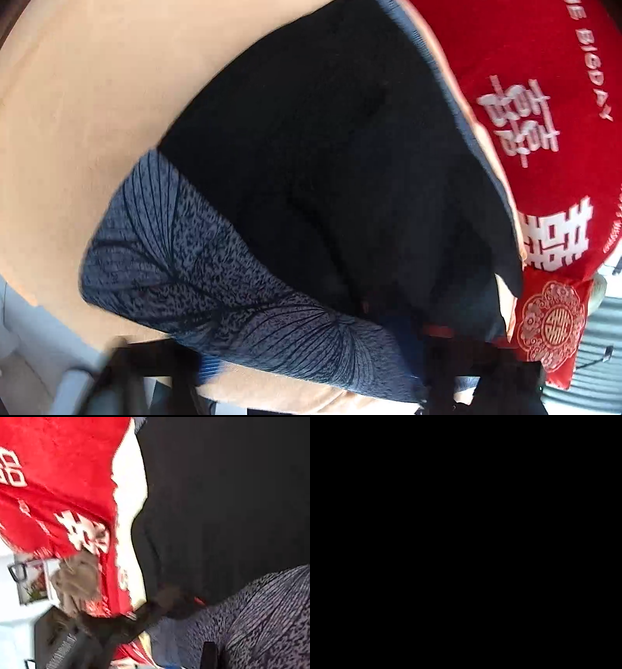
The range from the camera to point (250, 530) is 15.0 centimetres.
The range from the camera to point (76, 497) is 88.9 centimetres.
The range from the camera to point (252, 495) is 14.6 centimetres.
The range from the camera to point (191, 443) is 21.8 centimetres.
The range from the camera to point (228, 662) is 10.3 centimetres.
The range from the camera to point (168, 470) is 26.1 centimetres.
